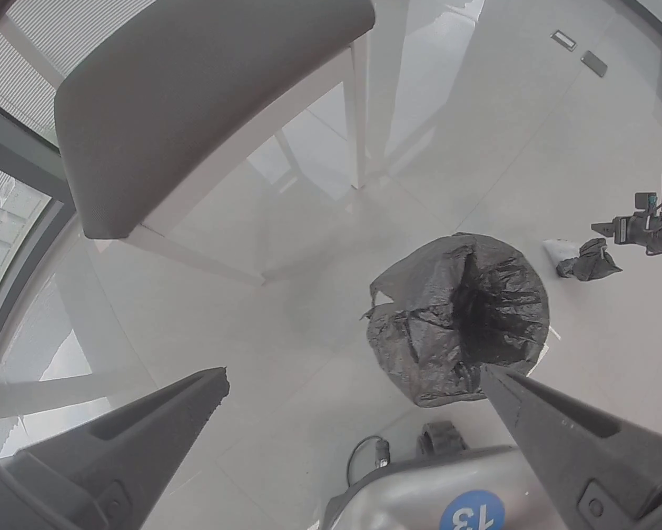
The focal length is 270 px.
1. Measure how far pixel (x=154, y=292) and pixel (x=421, y=367) are from each other. (in cm) No need to be exact.
66 centimetres
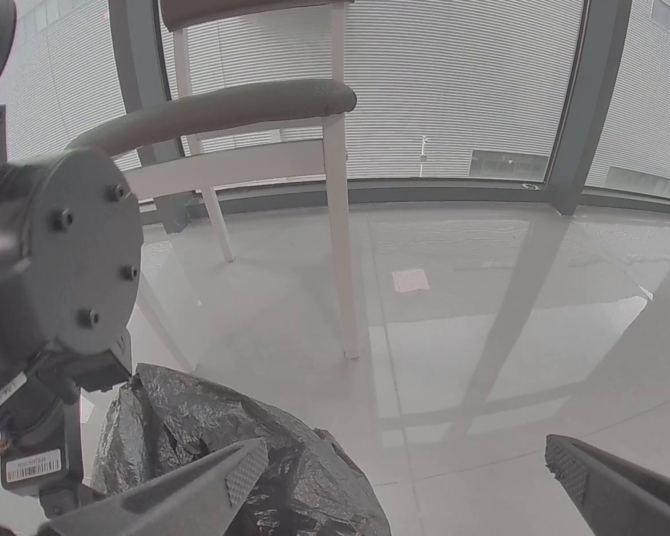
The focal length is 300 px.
2. Measure how far pixel (x=608, y=87) and pixel (x=630, y=295) are from each other. (in cm) No need to be exact.
72 centimetres
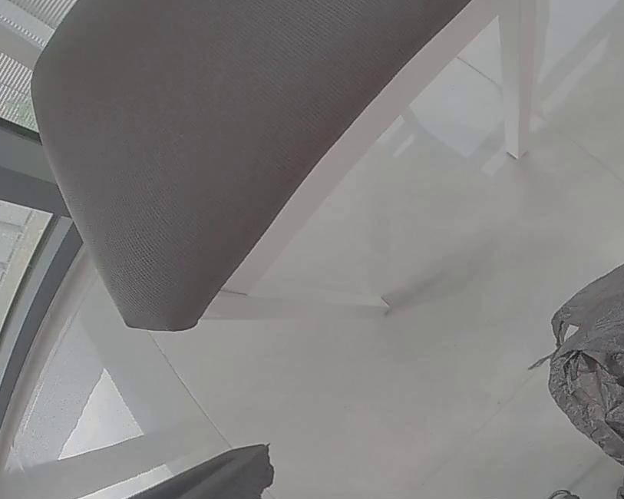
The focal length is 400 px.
3. Measure how far pixel (x=127, y=352) and pixel (x=620, y=358) are from each other. (in cm) No need to be exact.
91 centimetres
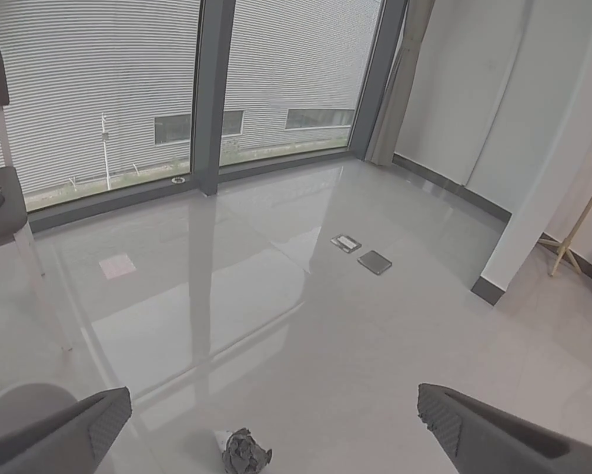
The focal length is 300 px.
4. Measure how far pixel (x=498, y=226) and pixel (x=333, y=304) are from each other. (in cm) No need to be exact.
175 centimetres
